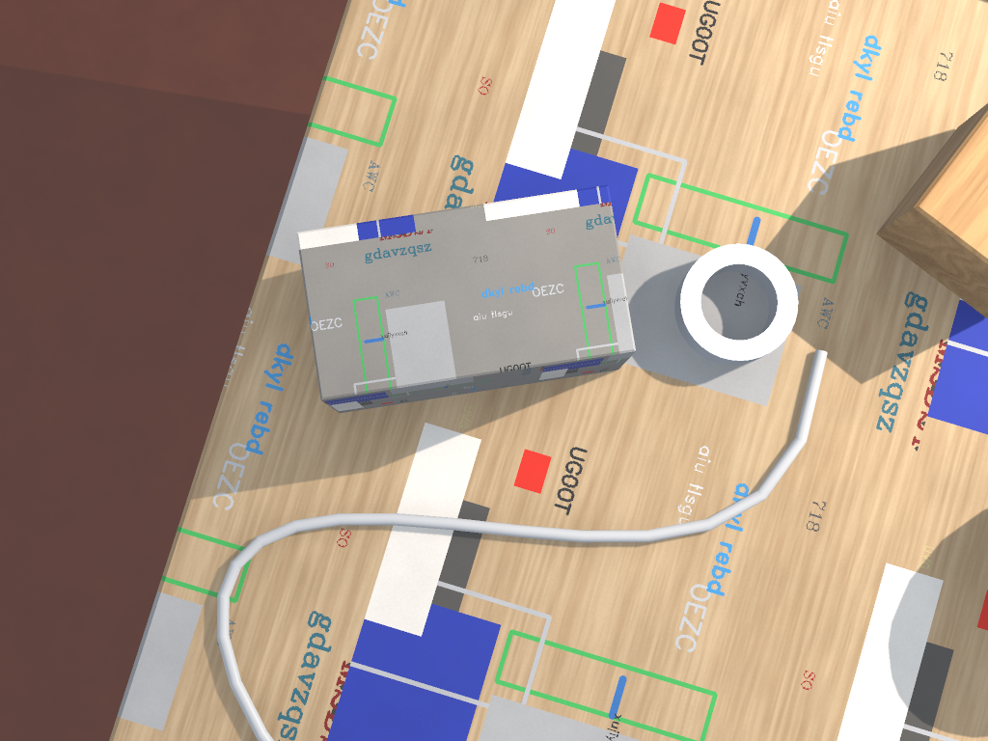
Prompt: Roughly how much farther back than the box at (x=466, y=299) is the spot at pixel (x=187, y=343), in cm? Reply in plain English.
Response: Approximately 100.7 cm.

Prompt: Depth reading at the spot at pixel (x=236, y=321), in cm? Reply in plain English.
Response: About 158.4 cm.

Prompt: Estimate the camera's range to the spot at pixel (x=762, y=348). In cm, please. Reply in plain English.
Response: Somewhere near 63.3 cm.

